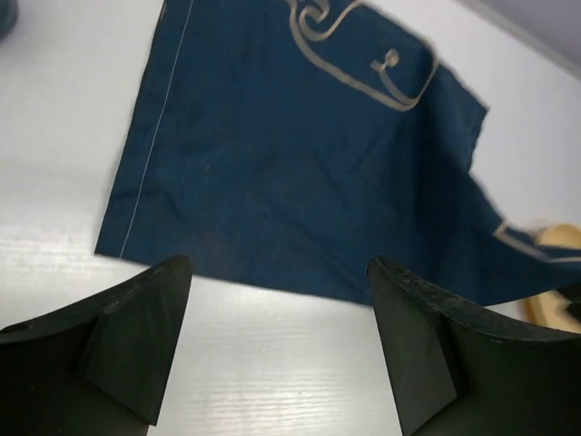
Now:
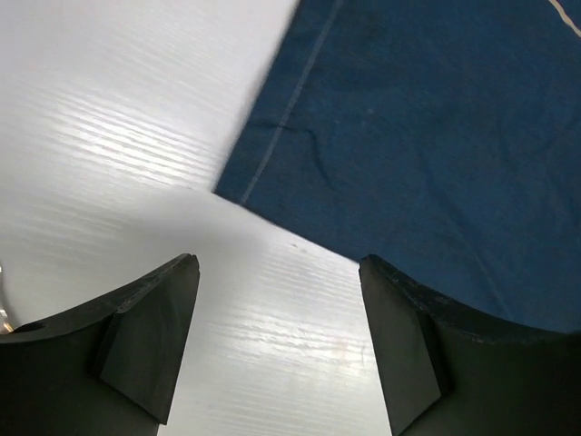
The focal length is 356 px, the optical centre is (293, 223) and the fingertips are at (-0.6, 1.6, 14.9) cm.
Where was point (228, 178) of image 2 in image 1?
[104, 240]
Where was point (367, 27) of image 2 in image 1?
[192, 111]
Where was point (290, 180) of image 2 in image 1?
[156, 230]
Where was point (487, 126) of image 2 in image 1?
[307, 160]
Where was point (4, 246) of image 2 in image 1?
out of view
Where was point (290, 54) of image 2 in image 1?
[135, 140]
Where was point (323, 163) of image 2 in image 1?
[181, 212]
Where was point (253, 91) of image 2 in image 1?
[112, 174]
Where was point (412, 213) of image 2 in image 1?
[264, 235]
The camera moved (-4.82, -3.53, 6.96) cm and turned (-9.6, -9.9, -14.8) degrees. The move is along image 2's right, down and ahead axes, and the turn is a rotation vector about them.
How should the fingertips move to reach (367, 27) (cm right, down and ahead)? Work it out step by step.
In image 1: (192, 111)
Lens distortion: small
Without the rotation = (192, 111) rotated by (9.6, 9.9, 14.8) degrees = (291, 30)
Disparity in x = 291 − 367 = -76 px
Pixels from centre = 291 − 293 = -2 px
Depth = (focal length × move right − pixels from centre × move ahead) ÷ disparity = (356 × (-4.82) − (-2) × 6.96) ÷ (-76) = (-1715.92 − (-13.92)) ÷ (-76) = -1702 ÷ (-76) = 22.4 cm
Right of the camera = (x − centre x) × depth ÷ focal length = (367 − 293) × 22.4 ÷ 356 = 4.7 cm
Down from the camera = (y − centre y) × depth ÷ focal length = (27 − 223) × 22.4 ÷ 356 = -12.3 cm
From the fingertips = (right, down, depth) − fingertips = (4.7, -12.3, 22.4) − (-0.6, 1.6, 14.9) = (5.3, -13.9, 7.5) cm
Would closing now pinch that exact spot? no
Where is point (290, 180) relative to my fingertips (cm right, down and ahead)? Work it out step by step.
In image 1: (156, 230)
Lens distortion: small
Without the rotation = (156, 230) rotated by (9.6, 9.9, 14.8) degrees = (231, 145)
Disparity in x = 231 − 290 = -59 px
Pixels from centre = 231 − 293 = -62 px
Depth = (focal length × move right − pixels from centre × move ahead) ÷ disparity = (356 × (-4.82) − (-62) × 6.96) ÷ (-59) = (-1715.92 − (-431.52)) ÷ (-59) = -1284.4 ÷ (-59) = 21.8 cm
Right of the camera = (x − centre x) × depth ÷ focal length = (290 − 293) × 21.8 ÷ 356 = -0.2 cm
Down from the camera = (y − centre y) × depth ÷ focal length = (180 − 223) × 21.8 ÷ 356 = -2.6 cm
From the fingertips = (right, down, depth) − fingertips = (-0.2, -2.6, 21.8) − (-0.6, 1.6, 14.9) = (0.4, -4.2, 6.9) cm
Would closing now pinch that exact spot? no
